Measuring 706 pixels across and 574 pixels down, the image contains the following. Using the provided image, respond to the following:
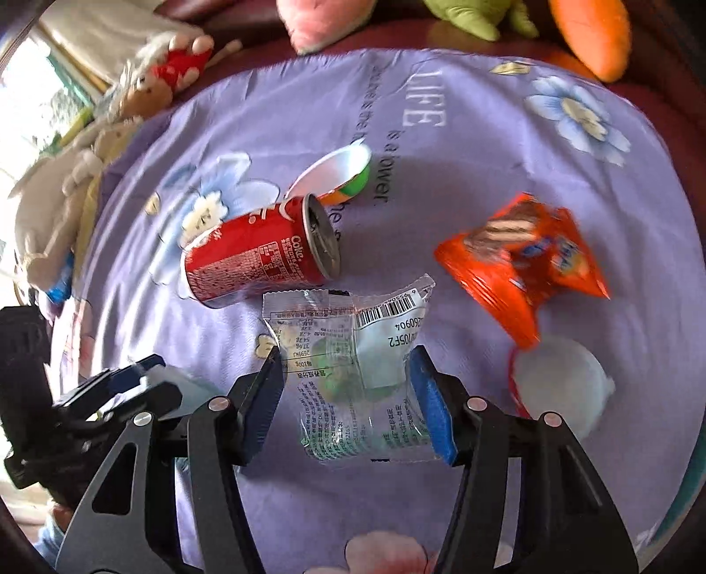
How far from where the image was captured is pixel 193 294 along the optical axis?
0.155 m

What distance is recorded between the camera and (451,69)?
0.697 ft

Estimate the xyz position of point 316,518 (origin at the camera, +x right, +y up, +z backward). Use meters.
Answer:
(-0.022, -0.156, -0.131)

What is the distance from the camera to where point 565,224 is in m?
0.120

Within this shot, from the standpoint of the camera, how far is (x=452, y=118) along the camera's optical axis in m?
0.197

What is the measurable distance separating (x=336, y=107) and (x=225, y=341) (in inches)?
9.69

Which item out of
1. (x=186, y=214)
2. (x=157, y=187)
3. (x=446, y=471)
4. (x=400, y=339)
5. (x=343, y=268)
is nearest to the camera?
(x=400, y=339)

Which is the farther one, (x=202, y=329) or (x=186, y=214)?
(x=186, y=214)

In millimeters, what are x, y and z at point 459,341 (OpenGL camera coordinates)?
(64, -33, -147)

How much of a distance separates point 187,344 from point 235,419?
0.559 ft

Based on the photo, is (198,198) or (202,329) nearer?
(202,329)

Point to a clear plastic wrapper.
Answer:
[353,366]

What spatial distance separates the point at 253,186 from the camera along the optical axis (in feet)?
0.762

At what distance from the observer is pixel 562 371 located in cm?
10.8

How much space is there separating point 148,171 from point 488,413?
0.489m

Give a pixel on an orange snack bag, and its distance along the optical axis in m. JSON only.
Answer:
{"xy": [524, 261], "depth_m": 0.110}

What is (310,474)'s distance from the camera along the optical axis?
0.469 feet

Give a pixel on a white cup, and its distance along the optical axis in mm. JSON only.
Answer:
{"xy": [561, 389], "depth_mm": 105}

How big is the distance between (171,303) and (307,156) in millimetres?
190

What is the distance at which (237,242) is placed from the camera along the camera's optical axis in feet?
0.461
